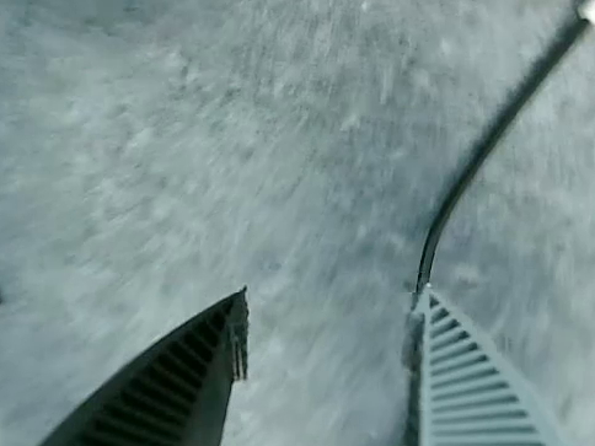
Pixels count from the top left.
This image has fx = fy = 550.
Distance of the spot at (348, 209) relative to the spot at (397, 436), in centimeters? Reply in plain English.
Looks like 10.4cm.
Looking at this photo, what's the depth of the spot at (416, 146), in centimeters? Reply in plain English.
Maybe 24.7cm.
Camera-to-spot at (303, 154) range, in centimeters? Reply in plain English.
25.4cm.
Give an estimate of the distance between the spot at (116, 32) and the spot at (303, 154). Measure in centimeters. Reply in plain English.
Roughly 10.7cm in a straight line.
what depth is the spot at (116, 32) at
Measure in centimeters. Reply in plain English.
About 26.4cm from the camera.
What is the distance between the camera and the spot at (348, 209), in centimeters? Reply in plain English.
It's 25.1cm away.
